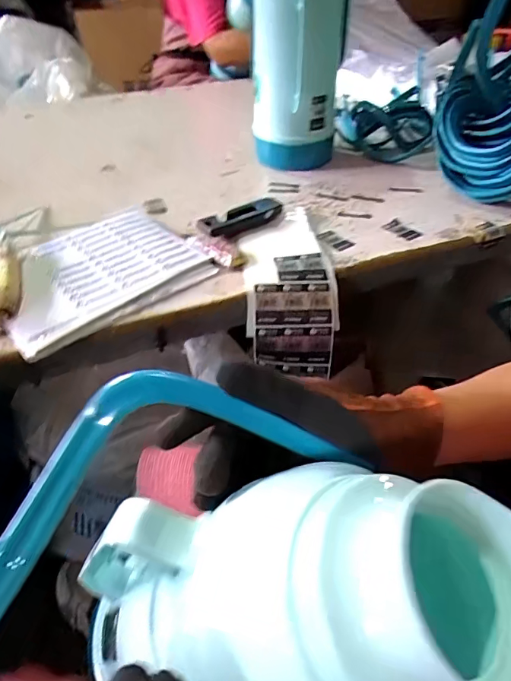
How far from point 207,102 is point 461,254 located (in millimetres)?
723

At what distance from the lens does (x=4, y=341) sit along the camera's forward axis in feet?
1.613

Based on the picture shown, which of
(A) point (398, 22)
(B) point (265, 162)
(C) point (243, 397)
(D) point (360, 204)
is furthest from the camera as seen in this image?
(A) point (398, 22)

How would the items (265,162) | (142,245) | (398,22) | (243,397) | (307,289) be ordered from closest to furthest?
(243,397) < (307,289) < (142,245) < (265,162) < (398,22)

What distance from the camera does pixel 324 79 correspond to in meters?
0.746

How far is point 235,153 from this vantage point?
89.0cm

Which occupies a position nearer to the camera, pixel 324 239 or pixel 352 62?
pixel 324 239

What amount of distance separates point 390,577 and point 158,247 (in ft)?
1.762

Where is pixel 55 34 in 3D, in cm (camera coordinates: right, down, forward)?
(-71.5, -109.7, 157.4)

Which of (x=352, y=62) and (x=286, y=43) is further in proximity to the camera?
(x=352, y=62)

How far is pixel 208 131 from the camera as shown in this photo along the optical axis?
979 millimetres

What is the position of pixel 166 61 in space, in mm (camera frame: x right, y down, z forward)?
(-334, -1052, 1654)

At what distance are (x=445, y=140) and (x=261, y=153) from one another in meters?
0.329

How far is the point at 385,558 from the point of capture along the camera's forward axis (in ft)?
0.549

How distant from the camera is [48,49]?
5.315 feet

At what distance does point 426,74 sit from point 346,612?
1.224 meters

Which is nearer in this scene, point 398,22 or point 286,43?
point 286,43

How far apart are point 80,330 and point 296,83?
20.93 inches

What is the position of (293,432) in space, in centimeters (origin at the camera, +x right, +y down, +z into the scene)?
(2.3, 5.5, 26.5)

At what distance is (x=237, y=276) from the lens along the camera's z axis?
0.577 metres

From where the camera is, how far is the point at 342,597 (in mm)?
160

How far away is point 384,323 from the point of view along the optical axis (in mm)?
1425

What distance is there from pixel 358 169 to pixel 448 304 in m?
0.726
